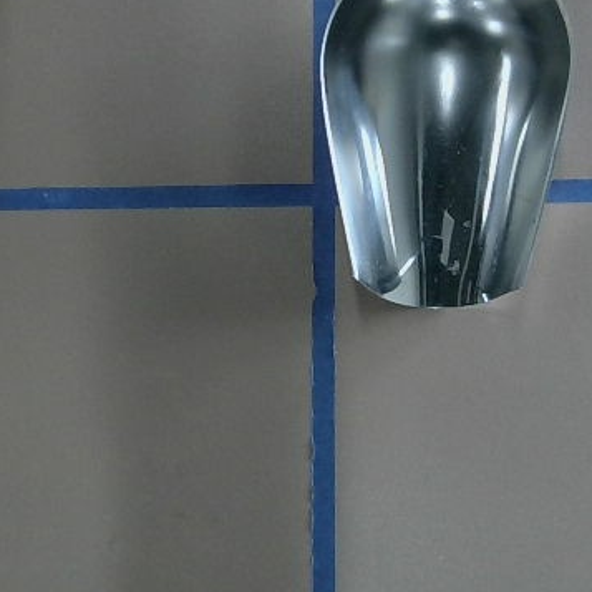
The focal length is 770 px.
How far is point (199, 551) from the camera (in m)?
0.33
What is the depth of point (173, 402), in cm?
33.7
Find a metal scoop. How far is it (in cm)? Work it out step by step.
Position in the image: (446, 125)
Edge pixels: (320, 58), (569, 58)
Apparent size = 569 − 320 = 249 px
True size ≈ 9.6 cm
Distance from the camera = focal length × true size ÷ apparent size = 770 × 9.6 ÷ 249 = 29.7 cm
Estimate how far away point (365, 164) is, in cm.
31.1
